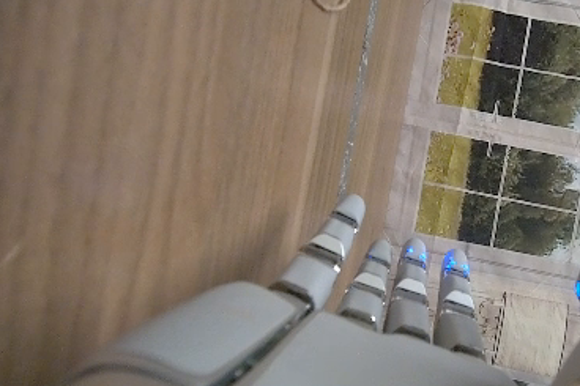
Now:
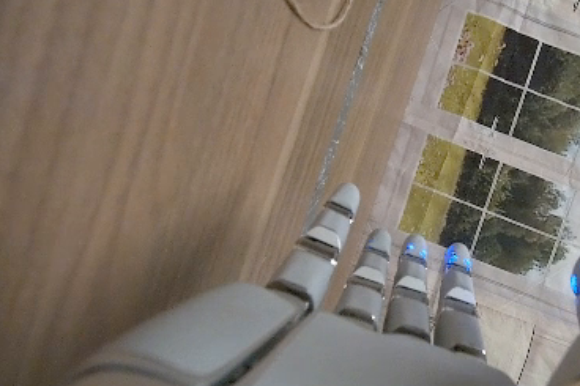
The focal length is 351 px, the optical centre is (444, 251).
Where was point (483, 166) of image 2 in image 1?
[490, 153]
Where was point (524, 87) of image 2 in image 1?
[520, 66]
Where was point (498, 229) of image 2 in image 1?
[516, 213]
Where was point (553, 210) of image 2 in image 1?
[569, 184]
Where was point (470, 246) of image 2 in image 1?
[489, 236]
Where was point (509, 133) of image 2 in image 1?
[512, 115]
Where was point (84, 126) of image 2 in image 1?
[125, 121]
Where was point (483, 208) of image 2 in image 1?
[497, 196]
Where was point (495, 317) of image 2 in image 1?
[525, 303]
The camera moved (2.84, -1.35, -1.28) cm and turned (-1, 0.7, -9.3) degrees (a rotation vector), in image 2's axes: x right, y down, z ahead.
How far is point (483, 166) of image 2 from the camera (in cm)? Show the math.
In image 1: (490, 153)
Lens distortion: small, but non-square pixels can throw off triangulation
Depth by eye ≈ 57.1 cm
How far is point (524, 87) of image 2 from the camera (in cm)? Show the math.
In image 1: (520, 66)
Lens distortion: small, but non-square pixels can throw off triangulation
Depth by eye ≈ 56.6 cm
